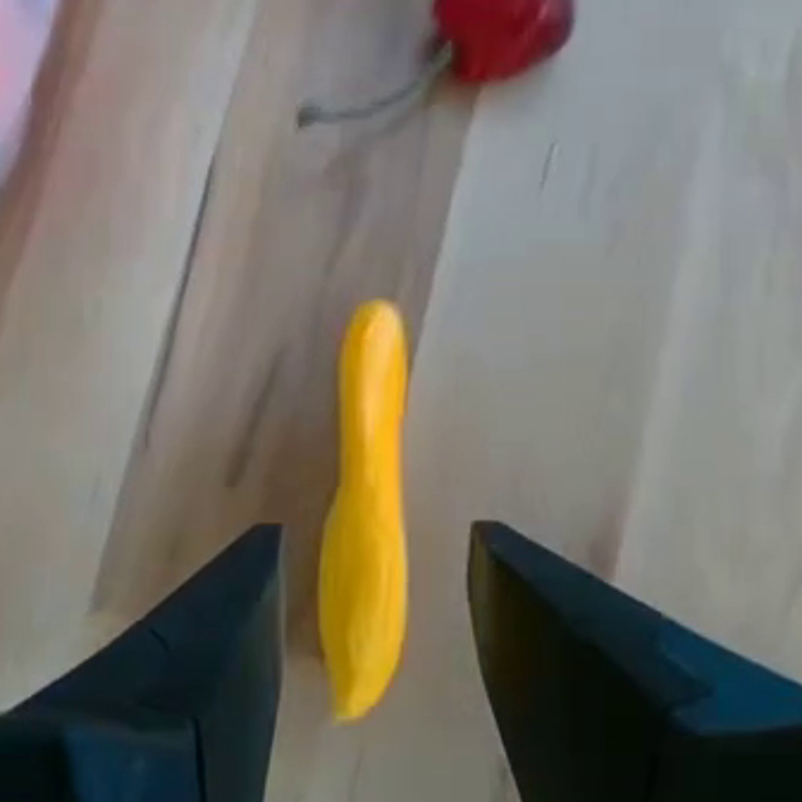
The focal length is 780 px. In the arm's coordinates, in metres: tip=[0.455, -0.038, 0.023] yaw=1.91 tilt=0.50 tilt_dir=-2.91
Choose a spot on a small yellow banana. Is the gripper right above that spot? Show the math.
Small yellow banana: pixel (368, 497)
Going straight down, the gripper lands at: (378, 553)
Gap right in the picture ≈ -0.001 m
Gap up in the picture ≈ 0.008 m
Picture right, in the arm's axes = (cos(yaw), sin(yaw)) = (cos(1.91), sin(1.91)) = (-0.333, 0.943)
Picture up, in the arm's axes = (-sin(yaw), cos(yaw)) = (-0.943, -0.333)
Move = gap right · picture right + gap up · picture up = -0.001 · (-0.333, 0.943) + 0.008 · (-0.943, -0.333) = (-0.007, -0.004) m
New position = tip + move = (0.455, -0.038) + (-0.007, -0.004) = (0.448, -0.042) m
Length of the move = √((-0.007)² + (-0.004)²) = 0.008 m
Lined up (within 0.02 m)? 0.008 < 0.02, so yes
